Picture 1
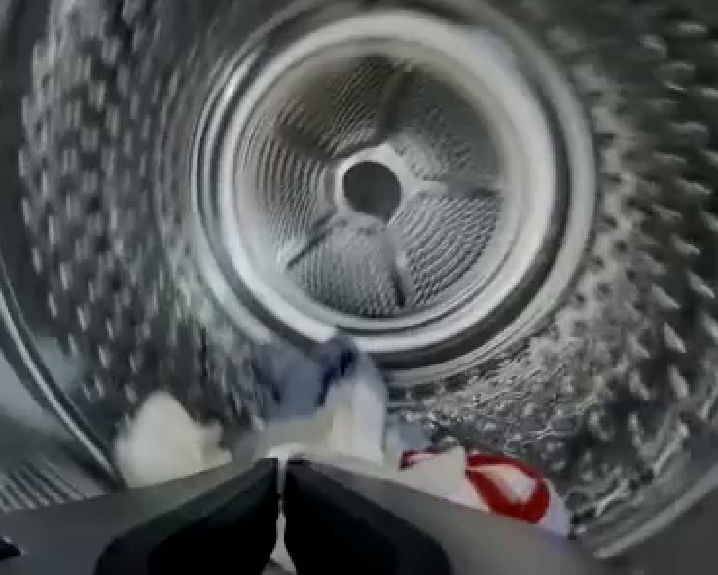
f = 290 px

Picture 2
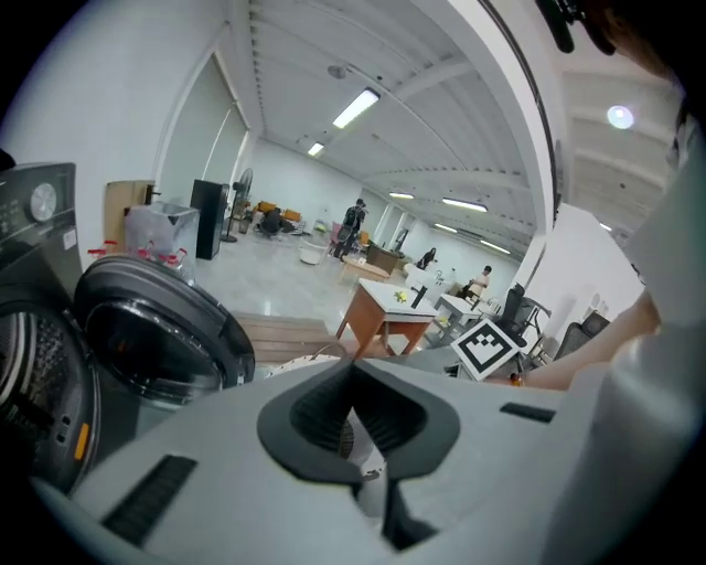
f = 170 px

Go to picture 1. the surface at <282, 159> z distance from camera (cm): 44
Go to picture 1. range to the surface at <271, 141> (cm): 43
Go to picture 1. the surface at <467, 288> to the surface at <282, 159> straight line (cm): 35
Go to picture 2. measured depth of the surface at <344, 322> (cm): 139
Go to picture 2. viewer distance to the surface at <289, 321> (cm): 148
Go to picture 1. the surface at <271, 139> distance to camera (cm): 43
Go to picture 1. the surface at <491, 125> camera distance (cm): 40
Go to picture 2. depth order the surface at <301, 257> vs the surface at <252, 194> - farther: surface at <252, 194>
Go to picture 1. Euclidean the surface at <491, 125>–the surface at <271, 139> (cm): 33
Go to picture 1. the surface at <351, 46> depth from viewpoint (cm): 39
